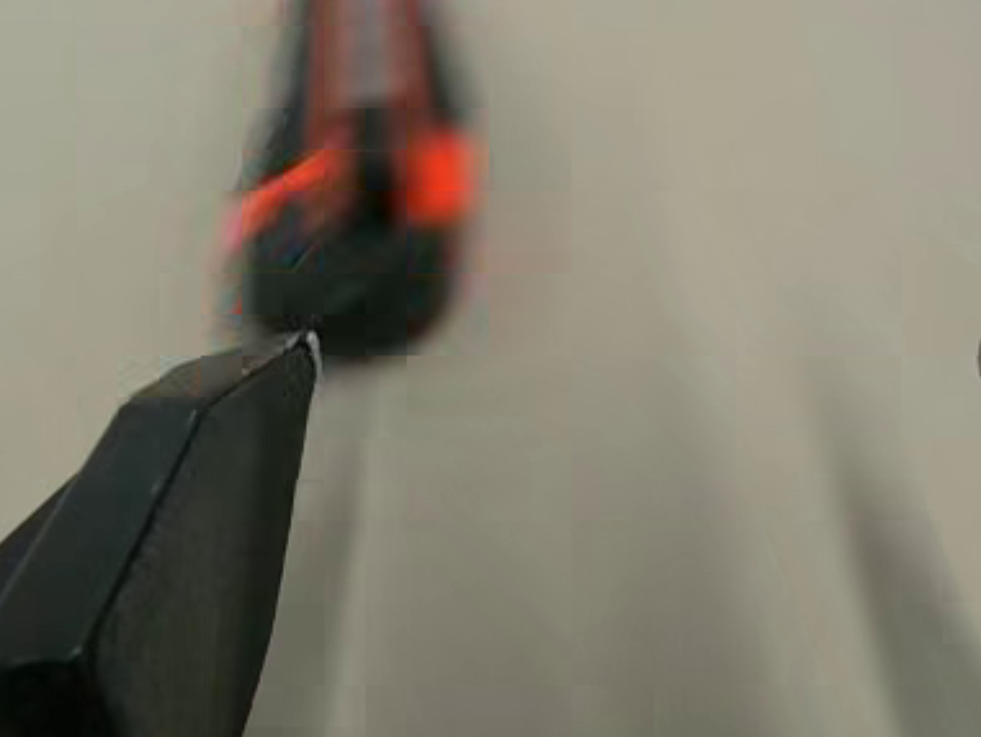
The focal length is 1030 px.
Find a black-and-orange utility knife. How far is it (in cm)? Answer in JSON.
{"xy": [354, 135], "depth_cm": 15.9}
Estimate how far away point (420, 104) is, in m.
0.173
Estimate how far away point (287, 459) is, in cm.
9.7
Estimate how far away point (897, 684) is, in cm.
12.1
